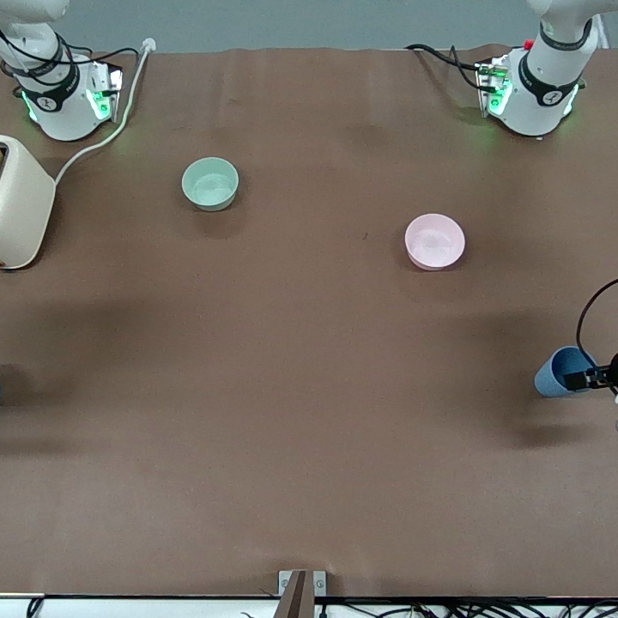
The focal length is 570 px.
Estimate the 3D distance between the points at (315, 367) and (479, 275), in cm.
39.2
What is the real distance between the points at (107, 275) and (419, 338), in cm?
65.2
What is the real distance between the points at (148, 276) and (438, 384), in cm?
62.4
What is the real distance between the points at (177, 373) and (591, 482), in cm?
78.8
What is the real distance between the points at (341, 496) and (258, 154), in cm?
74.5
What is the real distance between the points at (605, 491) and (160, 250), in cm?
97.1
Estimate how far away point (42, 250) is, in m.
1.201
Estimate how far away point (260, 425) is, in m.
1.063
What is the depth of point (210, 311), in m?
1.149
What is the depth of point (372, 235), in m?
1.199
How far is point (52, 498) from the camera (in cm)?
102.4
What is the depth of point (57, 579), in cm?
97.5
